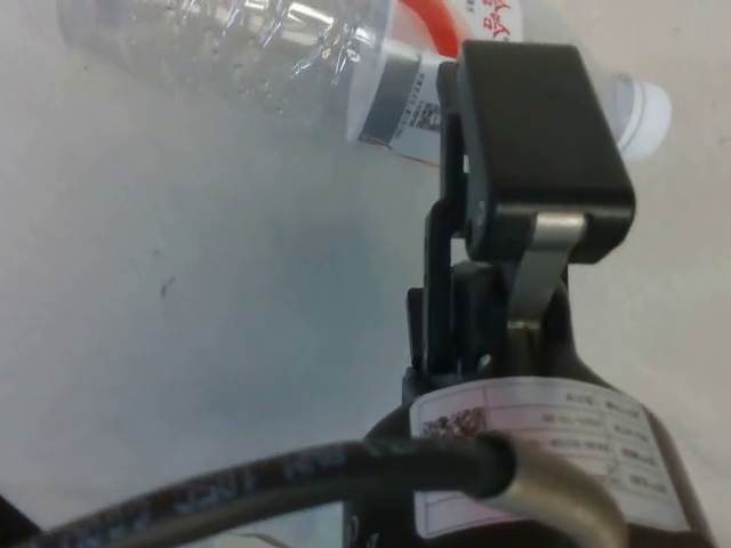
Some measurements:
Please identify which of the surface at x=342, y=94 and the surface at x=695, y=323 is nearest the camera. The surface at x=342, y=94
hey which is further back, the surface at x=709, y=203 or the surface at x=324, y=22 The surface at x=709, y=203
Can you estimate how far the surface at x=283, y=430 is from the cloth at x=205, y=284? 144 mm
depth of the cloth at x=205, y=284 390 mm
